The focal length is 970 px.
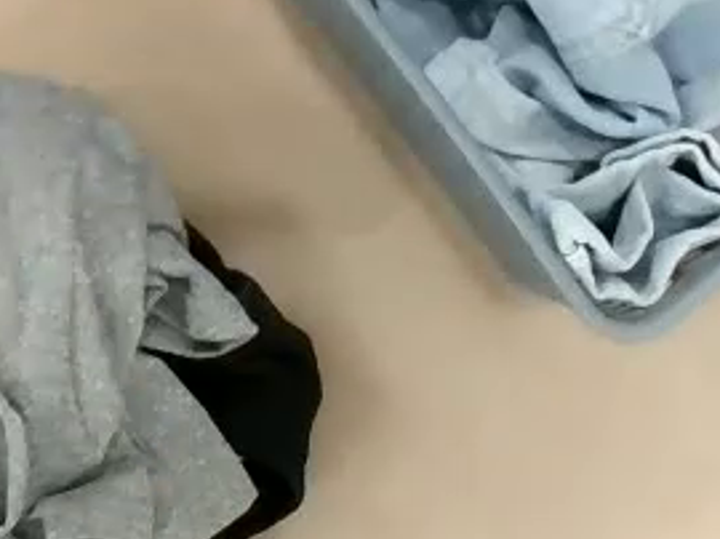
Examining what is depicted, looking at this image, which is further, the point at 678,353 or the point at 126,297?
the point at 678,353

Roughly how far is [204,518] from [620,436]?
20.3 centimetres

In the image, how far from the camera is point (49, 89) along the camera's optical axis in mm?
339

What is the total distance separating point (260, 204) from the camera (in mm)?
432

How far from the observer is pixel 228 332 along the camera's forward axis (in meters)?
0.352

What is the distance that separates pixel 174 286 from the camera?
35.0cm

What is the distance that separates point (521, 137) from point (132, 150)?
0.147 metres

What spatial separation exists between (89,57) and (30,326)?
0.529 feet

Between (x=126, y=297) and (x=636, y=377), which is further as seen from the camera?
(x=636, y=377)

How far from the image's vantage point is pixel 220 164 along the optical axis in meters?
0.430

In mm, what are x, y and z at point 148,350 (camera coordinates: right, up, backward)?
(-79, -30, -354)

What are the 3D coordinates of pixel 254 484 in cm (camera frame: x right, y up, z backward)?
(-4.3, -9.1, -40.1)

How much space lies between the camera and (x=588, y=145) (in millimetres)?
363

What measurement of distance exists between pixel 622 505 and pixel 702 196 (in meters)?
0.175

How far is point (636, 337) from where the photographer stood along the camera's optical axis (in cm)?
31.8

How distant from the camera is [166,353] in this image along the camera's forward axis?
1.225 feet

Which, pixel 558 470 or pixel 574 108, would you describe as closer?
pixel 574 108

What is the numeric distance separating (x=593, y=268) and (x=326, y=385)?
0.500ft

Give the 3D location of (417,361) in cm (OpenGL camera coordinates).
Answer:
(2.7, -4.1, -43.9)

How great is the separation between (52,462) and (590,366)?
0.822 feet

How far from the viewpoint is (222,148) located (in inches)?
16.93
